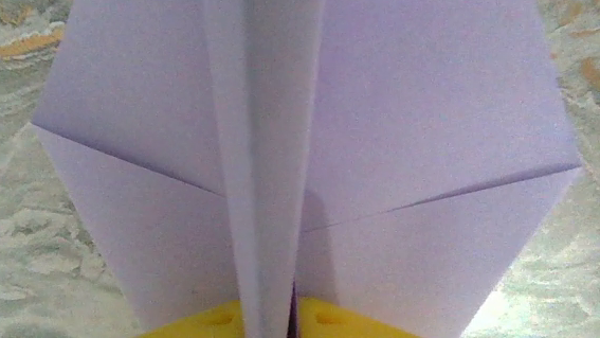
How far laterally do the gripper fingers have to travel to be aligned with the paper at (199, 47)?
left: 0.014 m
Which one, up or down in the camera frame, makes the tool point straight at the paper at (199, 47)?
up
What's the remaining forward stroke to the paper at (199, 47)?
0.011 m
